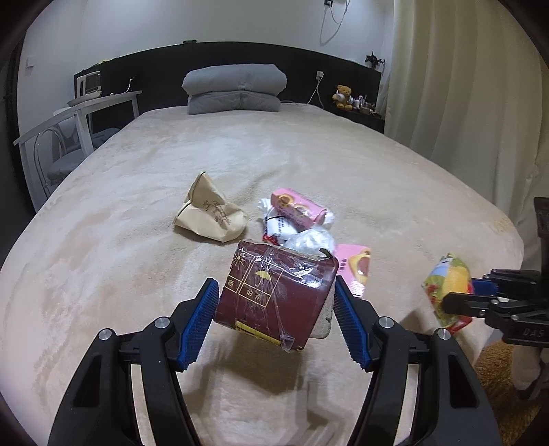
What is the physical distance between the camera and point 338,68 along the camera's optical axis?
156.1 centimetres

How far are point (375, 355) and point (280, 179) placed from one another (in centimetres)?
34.8

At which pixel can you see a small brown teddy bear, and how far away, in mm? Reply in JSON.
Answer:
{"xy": [343, 97], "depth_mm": 1665}

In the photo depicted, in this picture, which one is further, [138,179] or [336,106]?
[336,106]

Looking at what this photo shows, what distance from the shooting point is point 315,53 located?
56.14 inches

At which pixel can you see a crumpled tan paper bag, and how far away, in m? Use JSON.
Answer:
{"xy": [209, 216], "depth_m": 0.252}

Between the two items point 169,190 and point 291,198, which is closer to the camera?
point 291,198

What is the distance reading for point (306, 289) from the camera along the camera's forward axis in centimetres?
9.9

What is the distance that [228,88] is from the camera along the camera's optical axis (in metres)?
1.102

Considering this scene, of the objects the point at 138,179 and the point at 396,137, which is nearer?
the point at 138,179

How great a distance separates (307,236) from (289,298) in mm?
114

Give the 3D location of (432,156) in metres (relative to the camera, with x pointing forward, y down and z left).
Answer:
(1.273, -0.579, -1.242)

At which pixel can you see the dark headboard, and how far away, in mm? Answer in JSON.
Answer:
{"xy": [165, 79], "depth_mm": 1216}

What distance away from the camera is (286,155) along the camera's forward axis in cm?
49.9

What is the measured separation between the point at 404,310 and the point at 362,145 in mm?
683

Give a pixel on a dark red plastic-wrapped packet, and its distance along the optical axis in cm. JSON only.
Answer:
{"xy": [275, 292], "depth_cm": 10.0}

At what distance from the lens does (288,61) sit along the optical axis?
4.682 ft

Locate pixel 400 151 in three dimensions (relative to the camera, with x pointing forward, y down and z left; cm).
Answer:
(75.2, -33.5, -53.7)

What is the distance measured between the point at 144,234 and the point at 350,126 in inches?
43.58

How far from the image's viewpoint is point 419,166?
625mm

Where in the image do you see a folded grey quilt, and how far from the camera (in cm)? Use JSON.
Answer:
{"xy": [234, 85], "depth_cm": 110.0}

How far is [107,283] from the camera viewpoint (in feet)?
0.558

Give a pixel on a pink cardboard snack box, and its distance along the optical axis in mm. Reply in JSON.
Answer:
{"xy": [297, 209], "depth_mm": 233}
